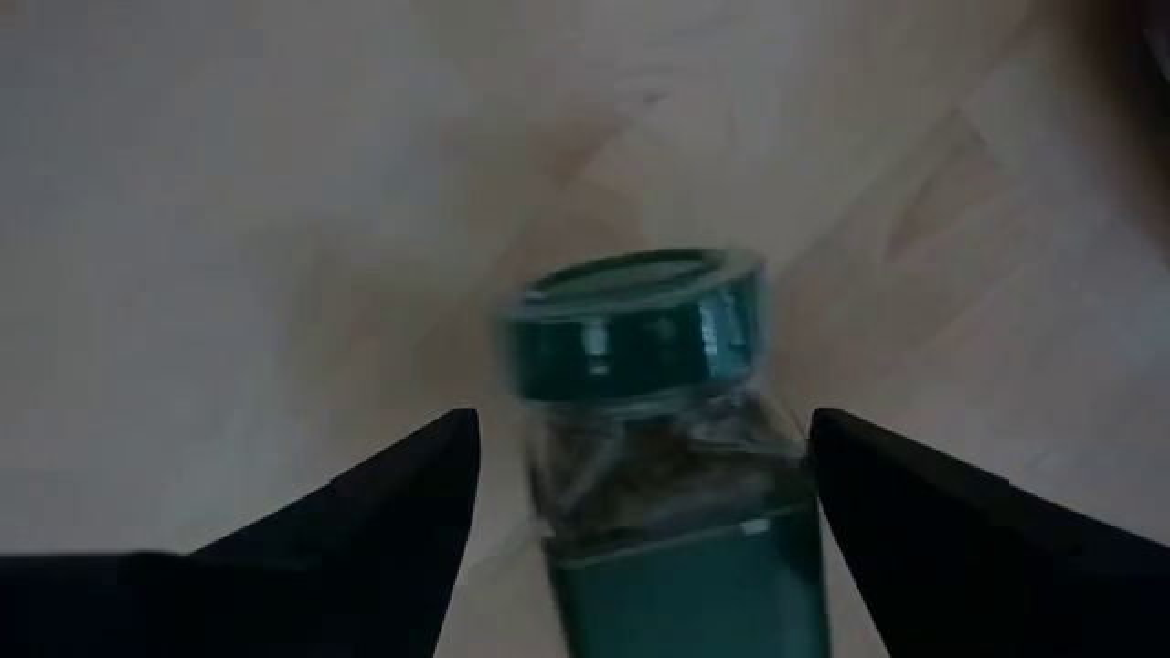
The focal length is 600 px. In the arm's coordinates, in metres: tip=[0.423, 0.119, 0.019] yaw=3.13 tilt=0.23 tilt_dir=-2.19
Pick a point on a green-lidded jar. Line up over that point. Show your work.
Green-lidded jar: pixel (638, 395)
Where the gripper would land: (647, 433)
Gap right in the image ≈ -0.007 m
Gap up in the image ≈ 0.015 m
Image right, in the arm's axes = (cos(yaw), sin(yaw)) = (cos(3.13), sin(3.13)) = (-1.000, 0.012)
Image up, in the arm's axes = (-sin(yaw), cos(yaw)) = (-0.012, -1.000)
Move = gap right × image right + gap up × image up = -0.007 × (-1.000, 0.012) + 0.015 × (-0.012, -1.000) = (0.007, -0.015) m
New position = tip + move = (0.423, 0.119) + (0.007, -0.015) = (0.430, 0.104) m
Length of the move = √(0.007² + (-0.015)²) = 0.017 m
Lined up before the move (within 0.02 m)? 0.017 < 0.02, so yes
